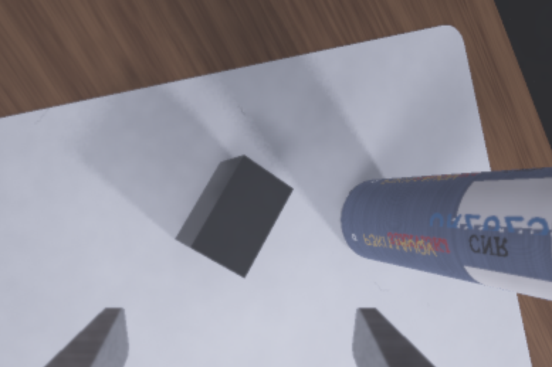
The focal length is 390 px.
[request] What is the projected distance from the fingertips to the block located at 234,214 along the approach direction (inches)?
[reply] The fingertips would draw even with the block located at 234,214 after a forward move of 3 inches.
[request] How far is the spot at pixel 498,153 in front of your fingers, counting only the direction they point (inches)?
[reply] Projected onto the approach axis, the distance from the fingertips to the spot at pixel 498,153 comes to 8 inches.
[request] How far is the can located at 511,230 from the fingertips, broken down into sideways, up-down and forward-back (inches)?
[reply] The arm brings its fingertips to the can located at 511,230 by translating the gripper 4 inches right, 1 inch up and 2 inches forward.
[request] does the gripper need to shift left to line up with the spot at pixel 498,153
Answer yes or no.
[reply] no
